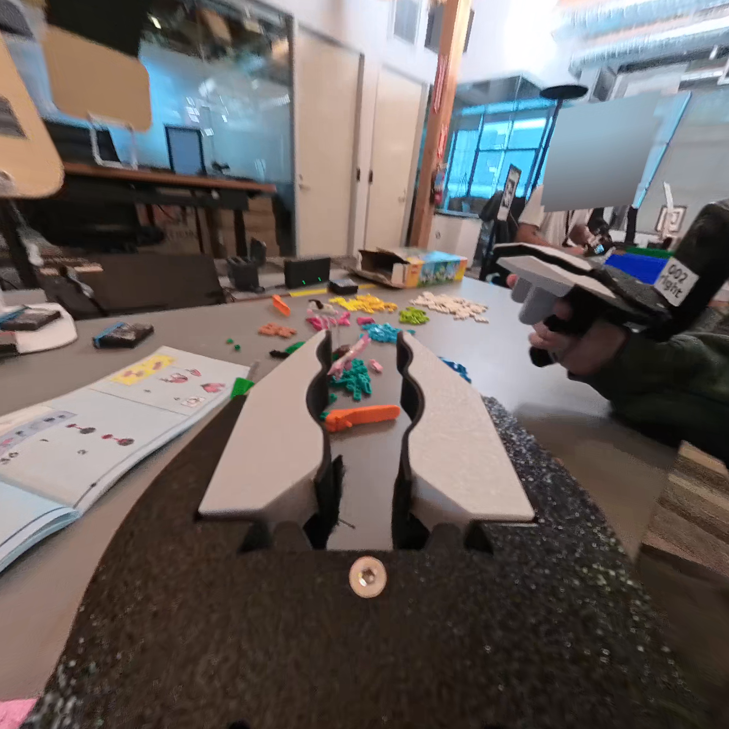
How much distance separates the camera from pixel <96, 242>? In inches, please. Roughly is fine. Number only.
73
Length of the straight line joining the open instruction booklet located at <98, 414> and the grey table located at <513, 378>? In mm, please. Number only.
439
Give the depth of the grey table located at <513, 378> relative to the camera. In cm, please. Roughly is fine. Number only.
40
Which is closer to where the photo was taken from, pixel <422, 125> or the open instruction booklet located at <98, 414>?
open instruction booklet located at <98, 414>
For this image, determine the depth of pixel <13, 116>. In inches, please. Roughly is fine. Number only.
14
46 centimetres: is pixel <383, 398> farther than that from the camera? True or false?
false
